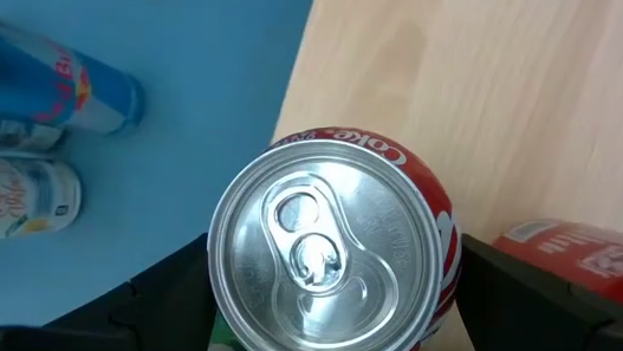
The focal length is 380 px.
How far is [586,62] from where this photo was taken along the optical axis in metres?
0.203

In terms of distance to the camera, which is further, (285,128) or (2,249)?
(2,249)

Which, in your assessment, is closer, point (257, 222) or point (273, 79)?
point (257, 222)

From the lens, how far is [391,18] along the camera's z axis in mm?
219

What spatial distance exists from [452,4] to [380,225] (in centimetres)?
17.7

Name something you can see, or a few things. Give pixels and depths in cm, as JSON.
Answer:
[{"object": "red cola can", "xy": [331, 264], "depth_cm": 8.8}]

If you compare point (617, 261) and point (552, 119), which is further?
point (552, 119)

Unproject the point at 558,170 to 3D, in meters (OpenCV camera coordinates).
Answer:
(0.130, -0.002, 0.203)

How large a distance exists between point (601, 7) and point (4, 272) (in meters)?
0.454

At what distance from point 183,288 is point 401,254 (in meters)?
0.047

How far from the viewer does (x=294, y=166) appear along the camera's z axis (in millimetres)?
88

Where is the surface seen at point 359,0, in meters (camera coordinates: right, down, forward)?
(0.028, -0.100, 0.221)

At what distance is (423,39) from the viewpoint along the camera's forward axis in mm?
216

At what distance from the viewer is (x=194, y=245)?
3.83 inches

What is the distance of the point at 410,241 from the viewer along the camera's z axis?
85 mm

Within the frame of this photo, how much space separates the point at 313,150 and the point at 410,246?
1.20 inches

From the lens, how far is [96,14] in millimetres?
299

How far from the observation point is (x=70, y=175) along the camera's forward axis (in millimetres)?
288
